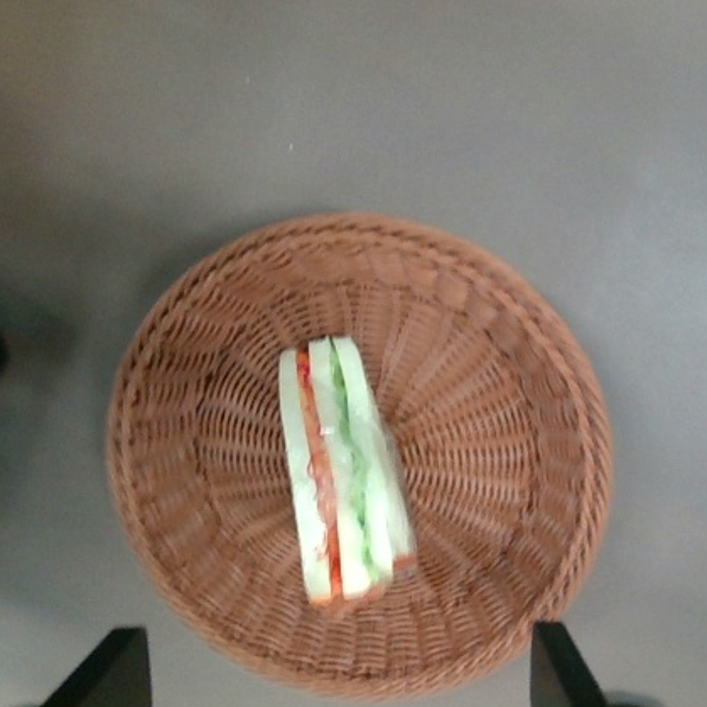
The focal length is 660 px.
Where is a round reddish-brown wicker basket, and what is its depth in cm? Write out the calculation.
Pixel: (483, 380)
Edges: (108, 456), (609, 456)
Size in the image = 609 - 108 = 501 px
Physical size ~ 29.2 cm
Depth = focal length * physical size / size in the image = 660 * 29.2 / 501 = 38.5 cm
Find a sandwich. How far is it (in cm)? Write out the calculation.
Pixel: (355, 539)
Edges: (290, 476), (396, 462)
Size in the image = sqrt((396 - 290)**2 + (476 - 462)**2) = 107 px
Physical size ~ 5.7 cm
Depth = focal length * physical size / size in the image = 660 * 5.7 / 107 = 35.2 cm
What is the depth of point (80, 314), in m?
0.421
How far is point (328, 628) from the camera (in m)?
0.438
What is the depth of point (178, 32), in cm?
37.7
